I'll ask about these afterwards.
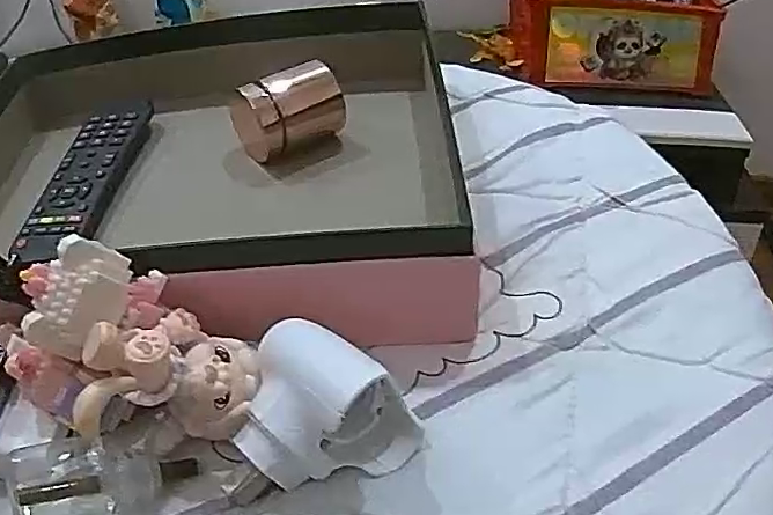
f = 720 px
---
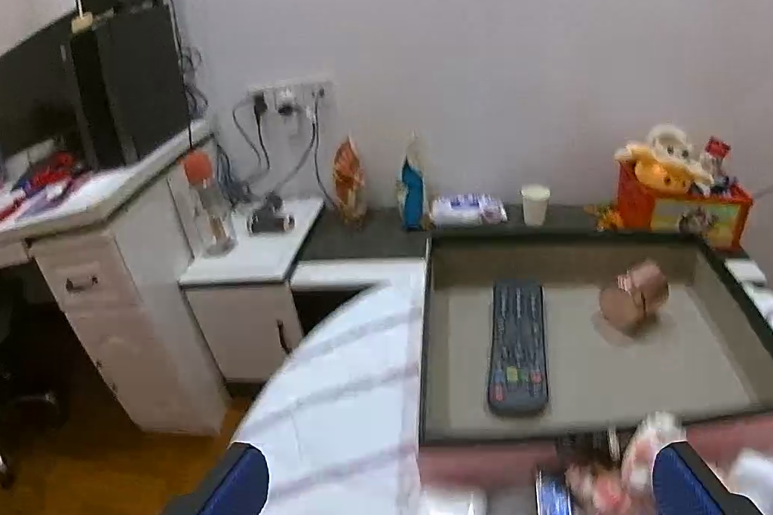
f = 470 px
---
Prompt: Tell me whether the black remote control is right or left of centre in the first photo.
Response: left

